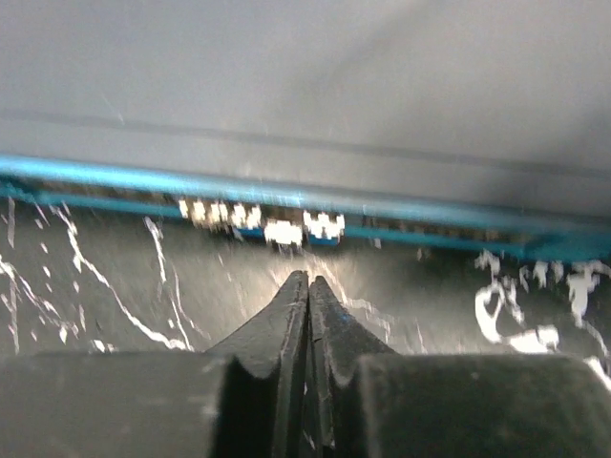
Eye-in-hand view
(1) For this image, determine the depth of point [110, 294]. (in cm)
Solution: It's roughly 17.1cm from the lens.
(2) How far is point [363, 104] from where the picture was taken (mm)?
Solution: Around 142mm.
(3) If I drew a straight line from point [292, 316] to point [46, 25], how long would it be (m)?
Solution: Around 0.145m, point to point.
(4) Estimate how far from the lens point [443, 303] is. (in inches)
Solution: Its depth is about 6.5in.
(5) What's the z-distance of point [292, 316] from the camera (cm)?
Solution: Estimated at 10.1cm.
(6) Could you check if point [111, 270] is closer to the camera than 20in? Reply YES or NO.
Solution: YES
